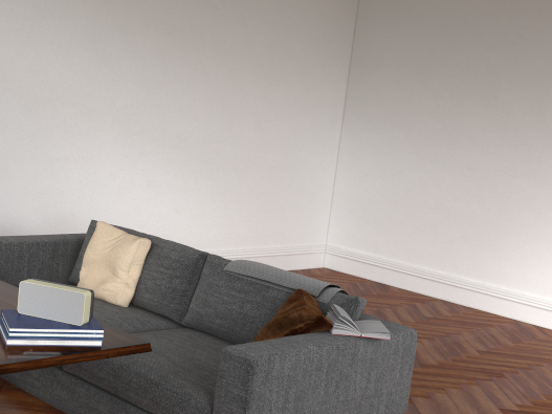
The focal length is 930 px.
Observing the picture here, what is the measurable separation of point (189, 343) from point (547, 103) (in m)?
4.69

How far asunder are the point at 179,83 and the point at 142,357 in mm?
3915

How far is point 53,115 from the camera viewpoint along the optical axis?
23.2 feet

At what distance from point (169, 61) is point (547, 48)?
10.7 feet

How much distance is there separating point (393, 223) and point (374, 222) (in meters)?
0.22

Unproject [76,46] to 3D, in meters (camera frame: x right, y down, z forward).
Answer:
(-1.53, -1.23, 7.12)

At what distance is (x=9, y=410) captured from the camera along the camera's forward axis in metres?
4.61

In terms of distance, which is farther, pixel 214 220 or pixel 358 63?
pixel 358 63

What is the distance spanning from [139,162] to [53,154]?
0.87 meters

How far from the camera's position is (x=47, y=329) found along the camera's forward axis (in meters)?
3.27

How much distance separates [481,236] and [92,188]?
11.8ft

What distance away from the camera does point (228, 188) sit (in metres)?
8.63

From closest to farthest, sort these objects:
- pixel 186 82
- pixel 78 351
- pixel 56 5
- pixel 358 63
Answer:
pixel 78 351, pixel 56 5, pixel 186 82, pixel 358 63

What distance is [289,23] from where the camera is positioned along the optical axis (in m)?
8.86

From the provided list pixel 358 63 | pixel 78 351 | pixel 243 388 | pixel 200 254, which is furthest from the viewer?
pixel 358 63

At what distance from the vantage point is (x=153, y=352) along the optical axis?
4.58m

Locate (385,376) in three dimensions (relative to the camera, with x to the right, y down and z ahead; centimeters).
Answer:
(54, 83, 458)

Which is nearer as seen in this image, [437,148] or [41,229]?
[41,229]

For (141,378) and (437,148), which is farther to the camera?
(437,148)

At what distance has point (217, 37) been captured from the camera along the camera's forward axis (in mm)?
8202

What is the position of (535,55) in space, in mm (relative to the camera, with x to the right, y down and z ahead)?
(2256, -1319, 8318)

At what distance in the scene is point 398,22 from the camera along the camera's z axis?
9.26m

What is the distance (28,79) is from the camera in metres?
6.85
